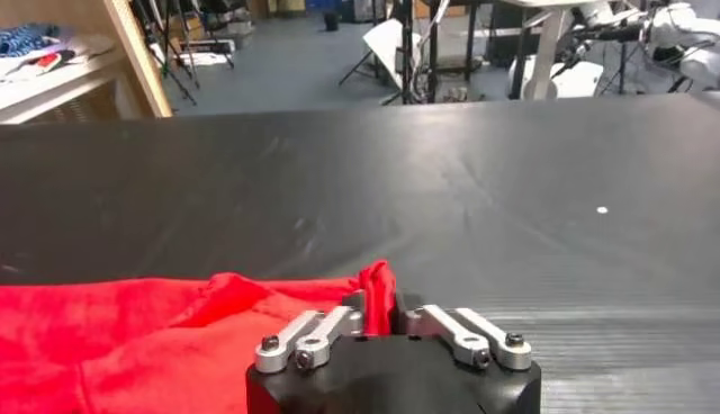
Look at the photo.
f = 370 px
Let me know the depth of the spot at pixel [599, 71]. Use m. 2.345
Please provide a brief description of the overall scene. A gripper with metal linkages is positioned over a dark tabletop, holding part of a piece of red fabric. Beyond the table is a cluttered indoor workspace with a grey floor, stands and assorted equipment. A white surface with several cloth items on it is visible at the upper left.
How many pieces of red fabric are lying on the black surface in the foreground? There is one piece of red fabric on the black surface.
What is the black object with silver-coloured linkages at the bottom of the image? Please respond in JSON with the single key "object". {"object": "robot gripper"}
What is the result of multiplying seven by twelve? Eighty-four
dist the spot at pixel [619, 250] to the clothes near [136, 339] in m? 0.308
